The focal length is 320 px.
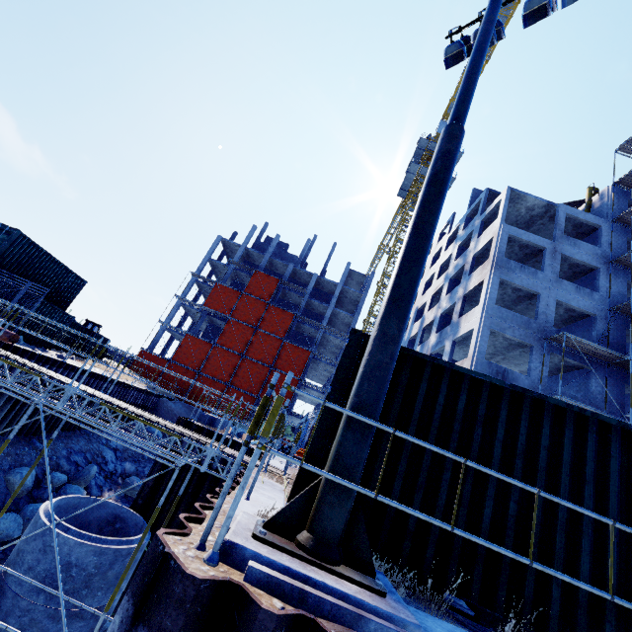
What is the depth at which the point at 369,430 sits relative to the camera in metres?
2.99

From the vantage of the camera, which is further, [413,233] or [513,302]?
[513,302]

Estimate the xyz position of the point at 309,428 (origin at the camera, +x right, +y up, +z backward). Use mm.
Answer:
(-345, -6019, -16969)

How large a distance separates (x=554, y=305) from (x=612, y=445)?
2175cm

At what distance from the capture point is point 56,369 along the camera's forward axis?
16562mm

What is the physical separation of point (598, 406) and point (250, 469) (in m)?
24.7

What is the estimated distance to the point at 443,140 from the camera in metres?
4.51

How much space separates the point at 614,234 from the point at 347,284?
42631 millimetres

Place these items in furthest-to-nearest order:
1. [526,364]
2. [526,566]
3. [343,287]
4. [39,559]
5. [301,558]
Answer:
[343,287], [526,364], [39,559], [526,566], [301,558]

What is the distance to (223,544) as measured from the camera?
2295 mm

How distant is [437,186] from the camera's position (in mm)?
4129

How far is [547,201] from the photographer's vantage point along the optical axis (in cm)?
2491

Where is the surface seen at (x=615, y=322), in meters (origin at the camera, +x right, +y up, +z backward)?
(20.24, -0.43, -21.34)

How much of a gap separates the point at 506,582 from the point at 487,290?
21.1m

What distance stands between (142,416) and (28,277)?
1689 centimetres

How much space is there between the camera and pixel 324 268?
57438 millimetres

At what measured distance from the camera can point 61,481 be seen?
15836 millimetres

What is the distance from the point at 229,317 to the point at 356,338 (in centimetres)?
3947

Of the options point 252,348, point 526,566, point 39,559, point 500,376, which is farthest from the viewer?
point 252,348

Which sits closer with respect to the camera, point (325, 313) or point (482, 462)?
point (482, 462)

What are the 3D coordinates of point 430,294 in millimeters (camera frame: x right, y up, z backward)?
(12599, 2345, -34906)

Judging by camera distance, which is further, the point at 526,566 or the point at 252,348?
the point at 252,348

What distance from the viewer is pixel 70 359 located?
2067 centimetres
